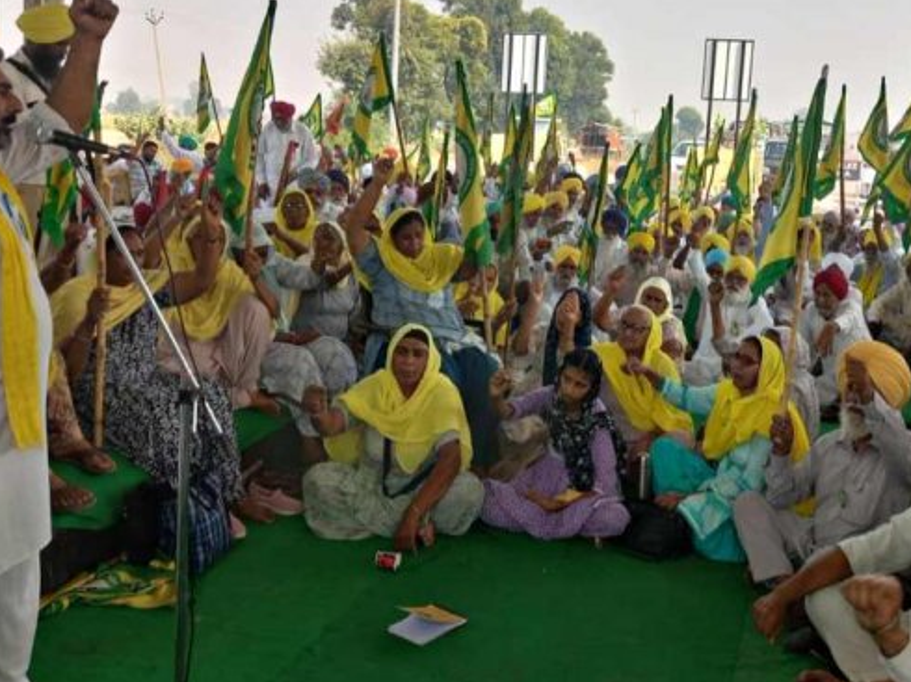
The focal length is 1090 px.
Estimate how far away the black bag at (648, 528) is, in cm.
447.7
